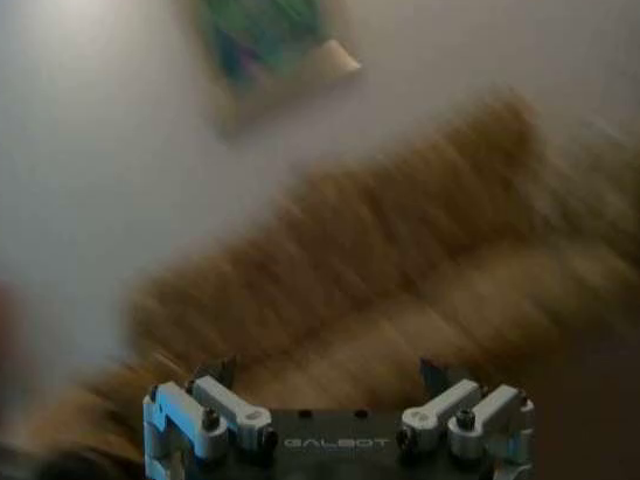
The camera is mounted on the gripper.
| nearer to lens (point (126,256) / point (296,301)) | Point (296,301). |
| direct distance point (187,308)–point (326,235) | 0.52 m. |
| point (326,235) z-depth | 1.27 m. |
